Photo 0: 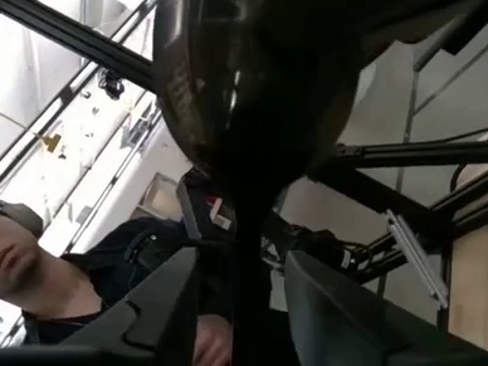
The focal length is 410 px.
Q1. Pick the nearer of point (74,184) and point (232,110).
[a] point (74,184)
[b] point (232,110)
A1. [b] point (232,110)

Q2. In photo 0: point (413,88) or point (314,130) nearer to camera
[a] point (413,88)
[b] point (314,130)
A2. [b] point (314,130)

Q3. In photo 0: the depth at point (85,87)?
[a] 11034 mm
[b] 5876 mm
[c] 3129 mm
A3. [c] 3129 mm

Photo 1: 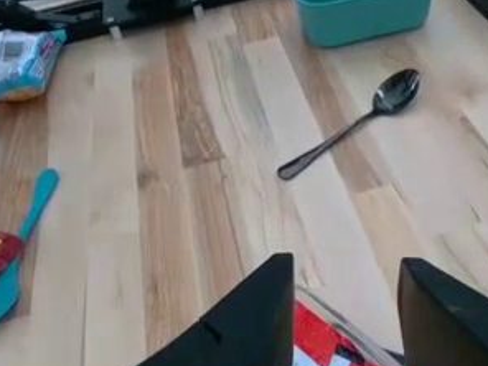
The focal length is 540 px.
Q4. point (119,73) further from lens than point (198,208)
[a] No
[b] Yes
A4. [b] Yes

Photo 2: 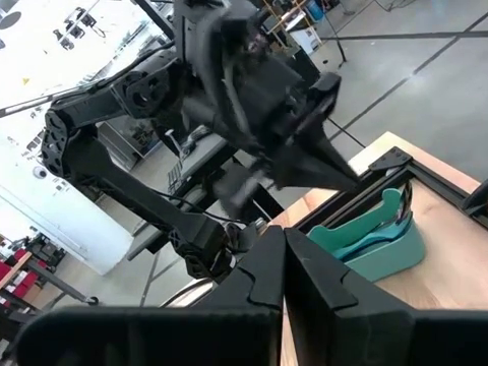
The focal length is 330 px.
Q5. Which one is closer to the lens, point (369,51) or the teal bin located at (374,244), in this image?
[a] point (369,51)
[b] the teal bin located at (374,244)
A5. [b] the teal bin located at (374,244)

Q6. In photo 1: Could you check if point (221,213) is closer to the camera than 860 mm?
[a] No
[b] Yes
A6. [b] Yes

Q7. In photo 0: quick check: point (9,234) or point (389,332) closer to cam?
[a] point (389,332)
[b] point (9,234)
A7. [a] point (389,332)

